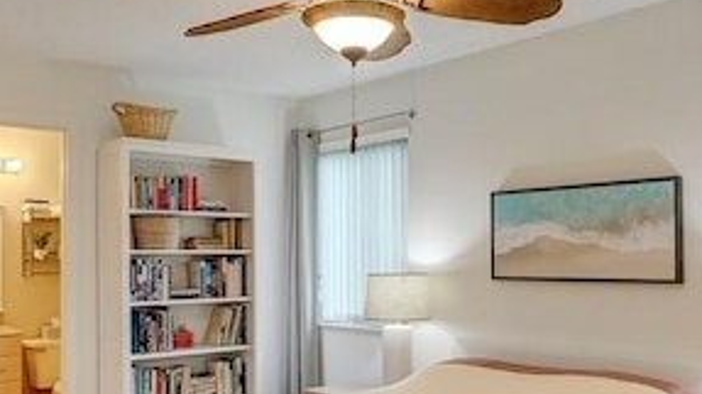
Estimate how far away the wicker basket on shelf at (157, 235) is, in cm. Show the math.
Edge pixels: (131, 233), (177, 233)
Physical span ≈ 27.5 cm
Apparent span = 177 - 131 = 46 px
Focal length ≈ 750 px
Distance from the camera = focal length * physical span / apparent span = 750 * 27.5 / 46 = 448.4 cm
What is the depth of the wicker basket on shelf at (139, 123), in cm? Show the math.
Edge pixels: (111, 108), (174, 118)
Physical span ≈ 36.7 cm
Apparent span = sqrt((174 - 111)^2 + (118 - 108)^2) = 64 px
Distance from the camera = focal length * physical span / apparent span = 750 * 36.7 / 64 = 430.1 cm
